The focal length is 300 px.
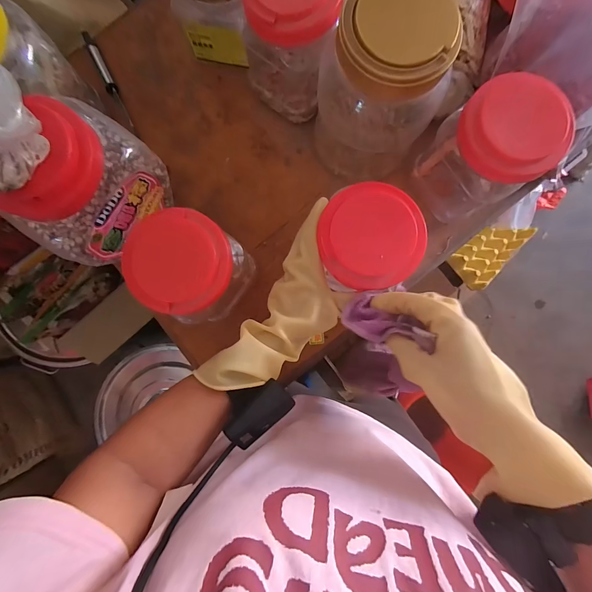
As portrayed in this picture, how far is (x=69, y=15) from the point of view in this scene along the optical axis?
0.61 metres

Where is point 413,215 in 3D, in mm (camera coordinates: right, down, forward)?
(125, -85, 318)

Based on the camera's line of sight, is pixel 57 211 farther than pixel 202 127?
No

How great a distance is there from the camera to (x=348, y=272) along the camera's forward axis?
31.6cm

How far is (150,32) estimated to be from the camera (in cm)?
47.5

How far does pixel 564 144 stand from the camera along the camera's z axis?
0.32 meters

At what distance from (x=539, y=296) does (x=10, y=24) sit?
1658 millimetres

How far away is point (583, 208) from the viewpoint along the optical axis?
4.060ft

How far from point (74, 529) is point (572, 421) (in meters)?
1.66

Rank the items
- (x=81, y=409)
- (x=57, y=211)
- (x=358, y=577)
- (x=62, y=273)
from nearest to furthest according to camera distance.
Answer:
1. (x=358, y=577)
2. (x=57, y=211)
3. (x=62, y=273)
4. (x=81, y=409)

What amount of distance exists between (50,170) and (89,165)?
0.108 ft

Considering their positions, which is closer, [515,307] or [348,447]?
[348,447]

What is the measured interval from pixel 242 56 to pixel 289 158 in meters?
0.16

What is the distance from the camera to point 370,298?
32.0 cm

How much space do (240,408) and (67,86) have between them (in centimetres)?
47.7

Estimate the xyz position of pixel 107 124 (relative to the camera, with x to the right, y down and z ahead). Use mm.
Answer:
(-241, -218, 381)

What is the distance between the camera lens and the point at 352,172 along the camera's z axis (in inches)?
18.57

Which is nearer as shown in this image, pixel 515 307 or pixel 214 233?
pixel 214 233

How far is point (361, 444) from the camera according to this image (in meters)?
0.31

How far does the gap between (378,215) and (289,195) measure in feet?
0.68

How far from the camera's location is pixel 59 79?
1.279ft

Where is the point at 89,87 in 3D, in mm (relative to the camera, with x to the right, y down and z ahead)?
(-319, -321, 462)

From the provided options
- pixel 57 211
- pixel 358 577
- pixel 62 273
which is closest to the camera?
pixel 358 577
